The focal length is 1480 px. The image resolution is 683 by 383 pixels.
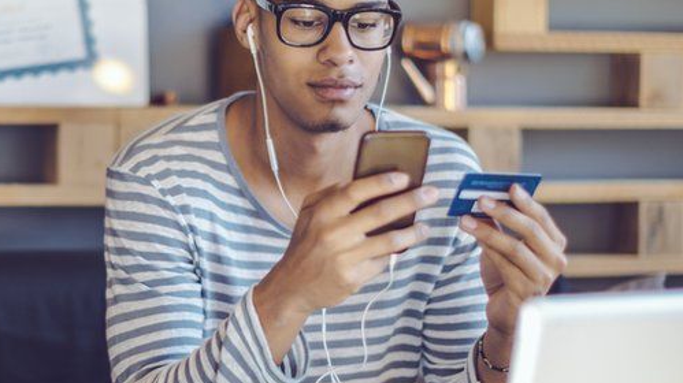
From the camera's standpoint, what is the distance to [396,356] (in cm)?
201

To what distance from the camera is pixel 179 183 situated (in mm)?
1939

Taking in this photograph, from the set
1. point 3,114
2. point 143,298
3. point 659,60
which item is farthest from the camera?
point 659,60

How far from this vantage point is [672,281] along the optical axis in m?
3.47

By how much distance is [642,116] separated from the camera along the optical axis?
3.36 m

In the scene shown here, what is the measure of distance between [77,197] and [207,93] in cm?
38

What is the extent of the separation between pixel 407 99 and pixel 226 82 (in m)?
0.46

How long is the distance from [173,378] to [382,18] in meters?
0.54

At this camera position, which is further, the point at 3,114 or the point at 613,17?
the point at 613,17

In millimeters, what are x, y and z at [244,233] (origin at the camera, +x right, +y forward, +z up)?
(-129, 1960, -55)

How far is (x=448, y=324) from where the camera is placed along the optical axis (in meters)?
2.02

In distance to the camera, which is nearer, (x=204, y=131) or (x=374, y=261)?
(x=374, y=261)

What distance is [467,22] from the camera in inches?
121

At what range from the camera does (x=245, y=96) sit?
6.90 feet

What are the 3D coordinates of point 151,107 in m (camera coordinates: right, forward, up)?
(-0.38, 2.94, 0.17)

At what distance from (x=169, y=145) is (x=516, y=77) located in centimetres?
154

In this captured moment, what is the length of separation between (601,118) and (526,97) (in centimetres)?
18

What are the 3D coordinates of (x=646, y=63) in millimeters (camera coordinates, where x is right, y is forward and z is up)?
(682, 3364, 286)

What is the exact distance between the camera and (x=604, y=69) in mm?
3471

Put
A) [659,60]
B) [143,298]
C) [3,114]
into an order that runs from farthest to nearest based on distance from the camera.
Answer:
[659,60], [3,114], [143,298]

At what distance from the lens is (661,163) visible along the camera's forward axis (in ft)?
11.6

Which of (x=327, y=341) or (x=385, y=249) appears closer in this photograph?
(x=385, y=249)

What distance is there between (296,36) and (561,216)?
5.44ft
